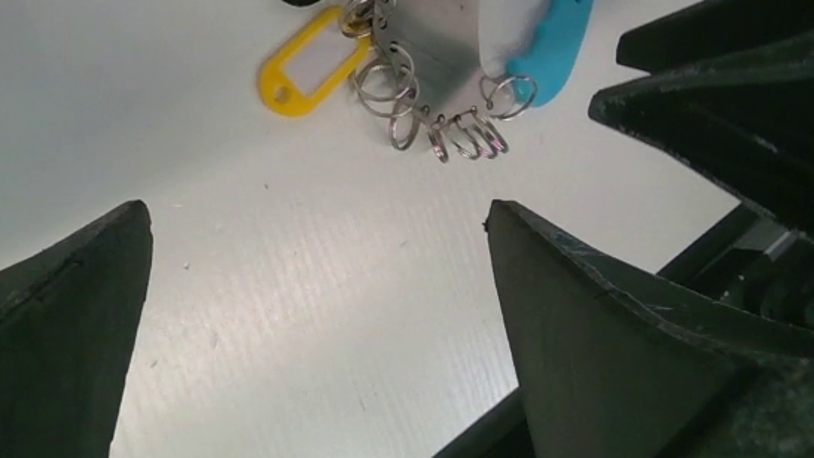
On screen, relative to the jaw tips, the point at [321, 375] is lower.
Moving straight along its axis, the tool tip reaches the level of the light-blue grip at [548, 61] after 12.7 cm.
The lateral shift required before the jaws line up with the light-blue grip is 10.1 cm right.
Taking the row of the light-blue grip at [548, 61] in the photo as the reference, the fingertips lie below it.
